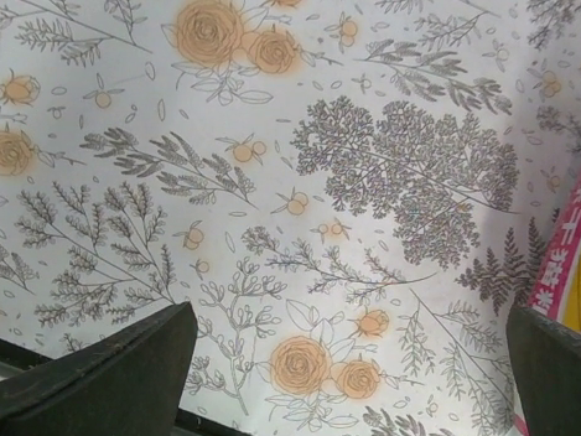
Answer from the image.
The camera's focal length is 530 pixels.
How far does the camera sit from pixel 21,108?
13.6 inches.
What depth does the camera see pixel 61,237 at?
13.6 inches.
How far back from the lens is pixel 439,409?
13.8 inches.
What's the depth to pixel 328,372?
13.7 inches.
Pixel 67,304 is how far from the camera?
13.6 inches.
